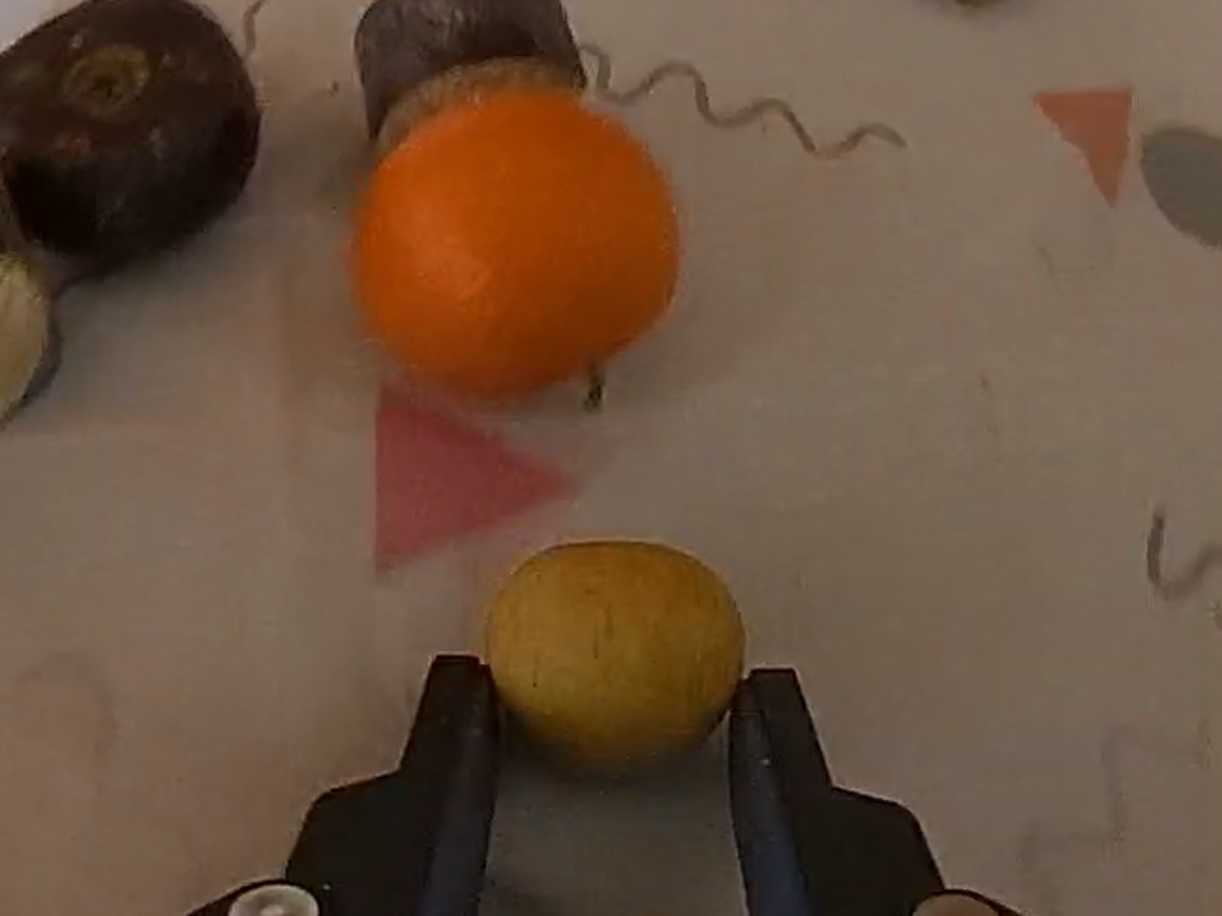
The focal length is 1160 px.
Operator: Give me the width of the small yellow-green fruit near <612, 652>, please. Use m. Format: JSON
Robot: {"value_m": 0.026}
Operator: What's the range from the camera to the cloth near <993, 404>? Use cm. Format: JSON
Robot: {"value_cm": 15.7}
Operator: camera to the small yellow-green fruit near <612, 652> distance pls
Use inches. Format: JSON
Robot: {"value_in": 4.2}
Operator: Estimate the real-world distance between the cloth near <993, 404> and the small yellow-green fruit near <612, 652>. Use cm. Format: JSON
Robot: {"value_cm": 7.7}
